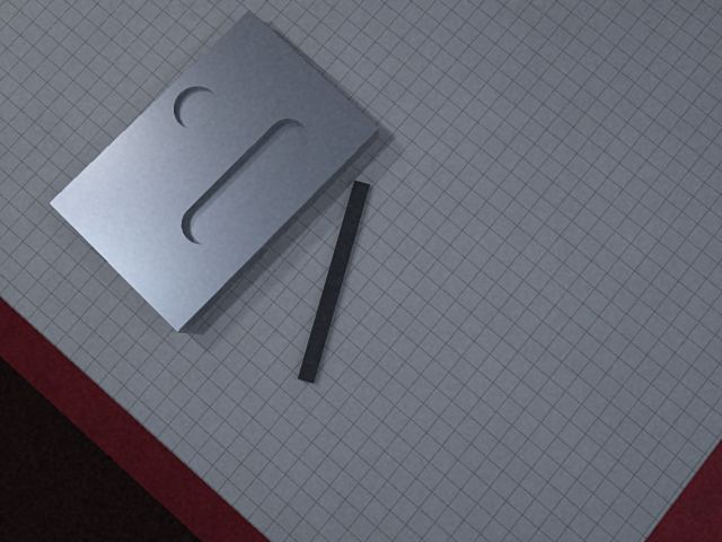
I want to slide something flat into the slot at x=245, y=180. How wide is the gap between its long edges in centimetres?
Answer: 3.1 centimeters
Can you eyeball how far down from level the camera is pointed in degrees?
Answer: 83°
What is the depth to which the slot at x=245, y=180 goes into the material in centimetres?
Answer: 0.7 centimeters
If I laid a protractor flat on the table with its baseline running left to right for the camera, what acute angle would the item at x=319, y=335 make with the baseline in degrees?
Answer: 74°
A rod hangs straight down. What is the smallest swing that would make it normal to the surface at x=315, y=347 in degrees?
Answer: 1°
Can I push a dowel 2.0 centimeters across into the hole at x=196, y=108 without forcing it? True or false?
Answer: true
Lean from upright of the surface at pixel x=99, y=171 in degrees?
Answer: 90°
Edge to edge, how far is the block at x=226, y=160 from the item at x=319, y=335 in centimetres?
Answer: 1.1 centimeters
